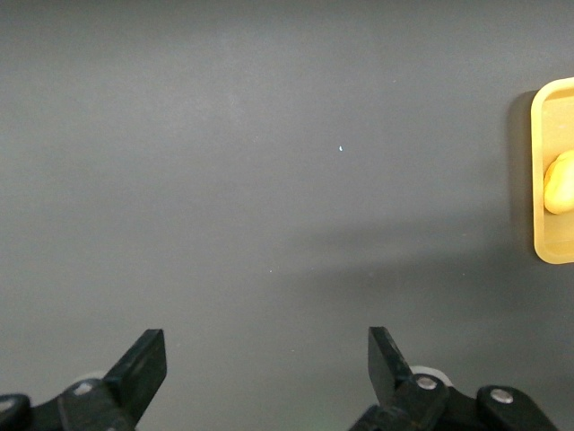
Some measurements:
more remote of the point at (x=101, y=321) and the tray at (x=541, y=179):
The point at (x=101, y=321)
camera range to the point at (x=65, y=173):
53.4cm
the point at (x=216, y=295) camera range:
56.3cm
camera depth of the point at (x=200, y=30):
49.1cm
the point at (x=537, y=83) depth (from camera):
49.1cm
distance between the point at (x=65, y=173) and the tray at (x=541, y=179):
70.8cm
camera-to-point at (x=159, y=259) distance:
55.5cm
